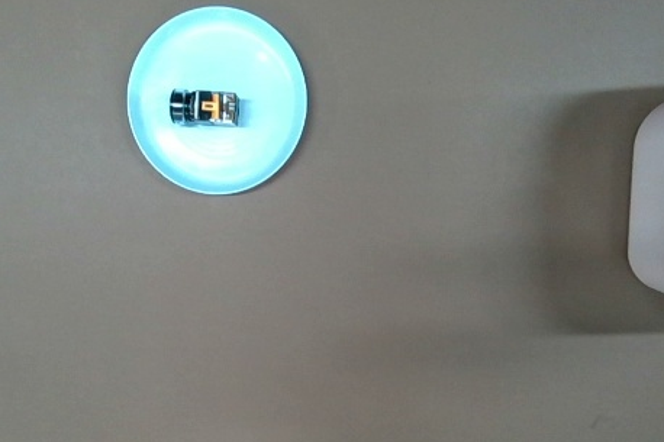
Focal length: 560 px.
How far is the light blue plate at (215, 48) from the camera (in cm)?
55.7
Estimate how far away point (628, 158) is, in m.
0.58
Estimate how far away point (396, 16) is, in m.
0.57
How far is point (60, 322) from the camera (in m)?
0.64
